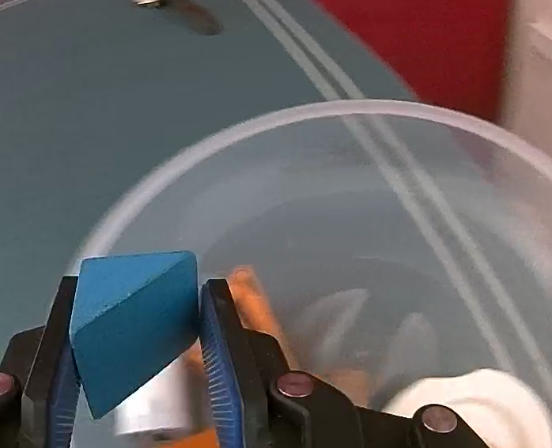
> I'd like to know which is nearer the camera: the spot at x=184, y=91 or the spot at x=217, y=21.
the spot at x=184, y=91
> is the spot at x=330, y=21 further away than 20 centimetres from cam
yes
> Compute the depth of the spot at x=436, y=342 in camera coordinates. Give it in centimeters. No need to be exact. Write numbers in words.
nineteen centimetres
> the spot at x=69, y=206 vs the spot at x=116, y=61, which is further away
the spot at x=116, y=61
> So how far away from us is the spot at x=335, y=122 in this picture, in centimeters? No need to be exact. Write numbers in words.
twenty-three centimetres
